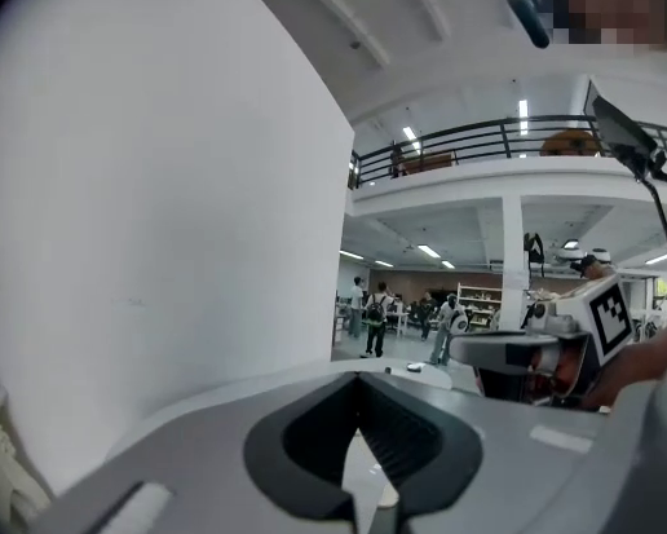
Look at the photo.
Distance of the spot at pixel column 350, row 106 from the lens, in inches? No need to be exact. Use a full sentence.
The distance between the lens and the spot at pixel column 350, row 106 is 155 in.

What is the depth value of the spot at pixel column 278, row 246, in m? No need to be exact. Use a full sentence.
The camera sees the spot at pixel column 278, row 246 at a depth of 0.73 m.

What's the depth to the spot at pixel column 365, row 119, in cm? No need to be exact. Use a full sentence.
The spot at pixel column 365, row 119 has a depth from the camera of 383 cm.

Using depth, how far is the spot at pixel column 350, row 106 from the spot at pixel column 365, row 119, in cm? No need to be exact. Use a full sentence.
The 3D distance between the spot at pixel column 350, row 106 and the spot at pixel column 365, row 119 comes to 55 cm.

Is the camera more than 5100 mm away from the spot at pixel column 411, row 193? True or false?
False

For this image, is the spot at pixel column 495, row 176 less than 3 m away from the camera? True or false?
True

